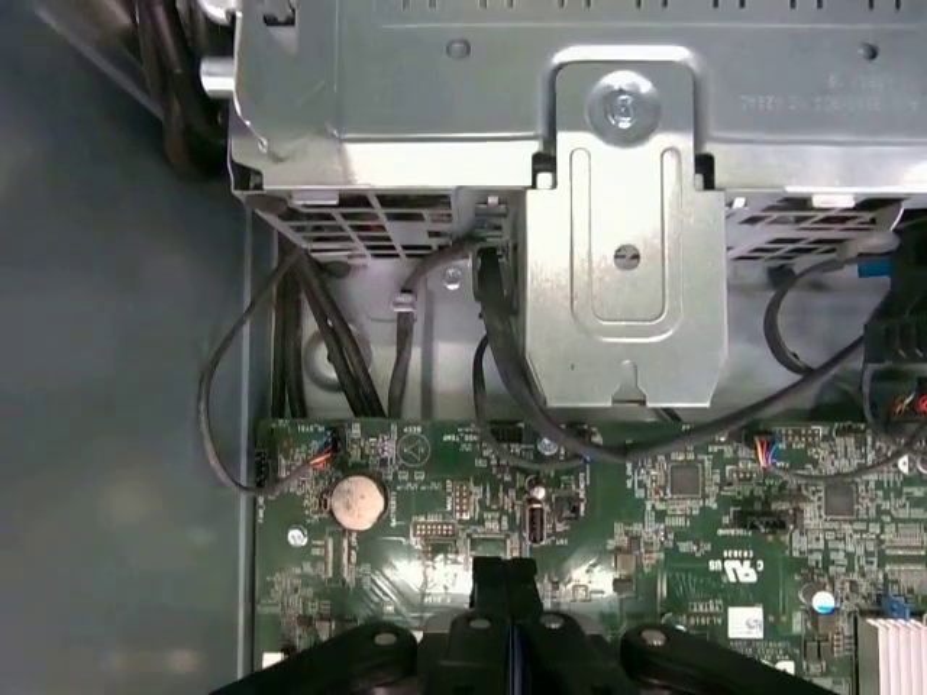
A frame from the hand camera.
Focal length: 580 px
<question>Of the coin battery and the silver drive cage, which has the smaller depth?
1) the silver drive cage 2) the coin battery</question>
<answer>1</answer>
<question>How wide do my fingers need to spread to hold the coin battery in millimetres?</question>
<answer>21 mm.</answer>
